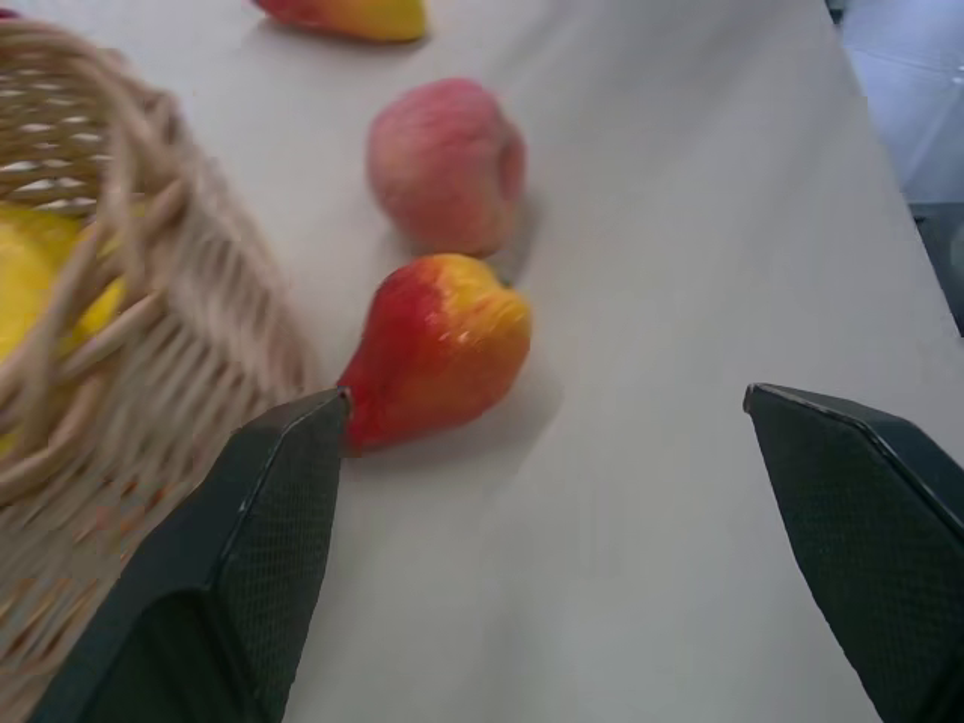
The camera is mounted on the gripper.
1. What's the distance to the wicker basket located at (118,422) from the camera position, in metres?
About 0.114 m.
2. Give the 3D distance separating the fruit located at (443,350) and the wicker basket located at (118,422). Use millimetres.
About 86 mm.
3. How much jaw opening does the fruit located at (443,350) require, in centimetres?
About 6.1 cm.
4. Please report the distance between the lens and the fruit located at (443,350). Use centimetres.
About 17.4 cm.
